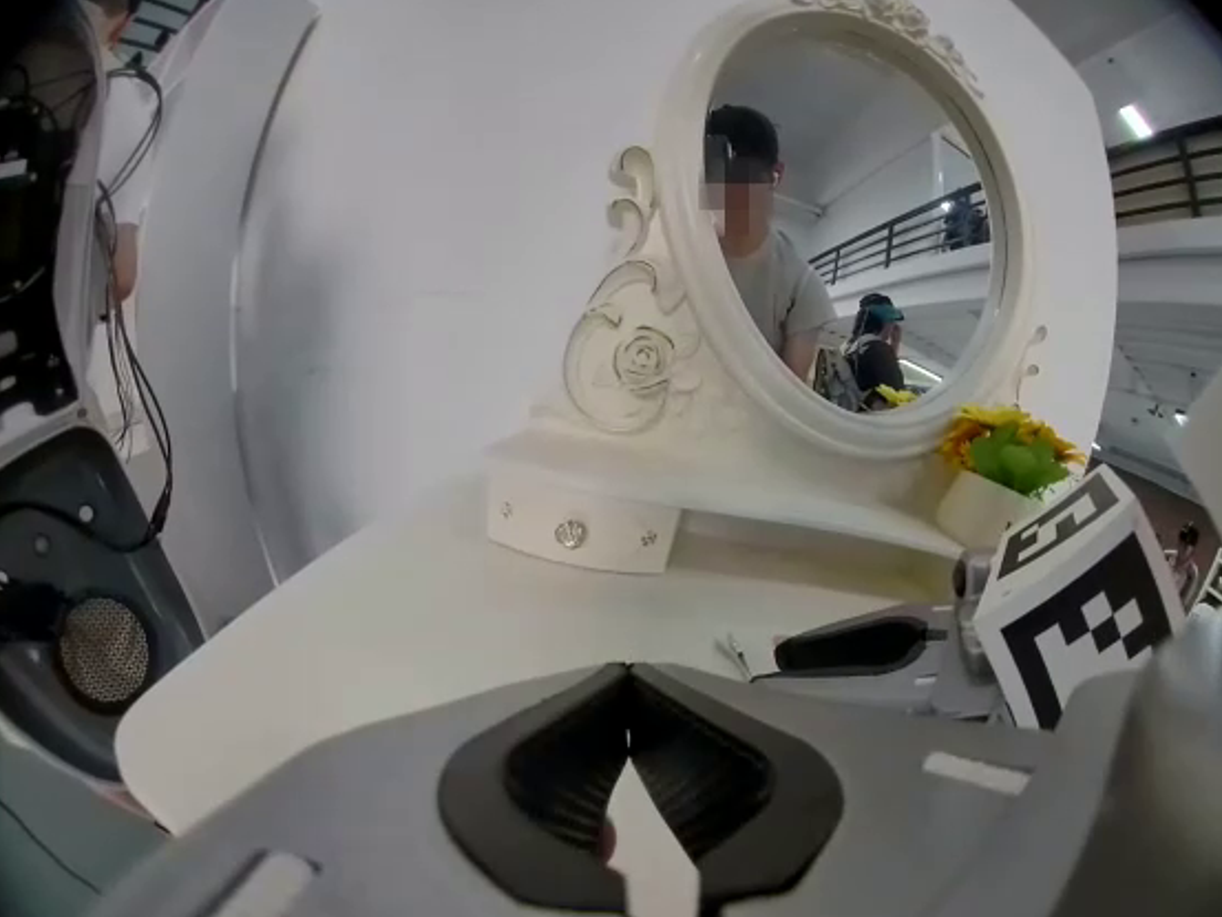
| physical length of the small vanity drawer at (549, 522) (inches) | 6.5 |
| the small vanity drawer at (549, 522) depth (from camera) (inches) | 10.9 |
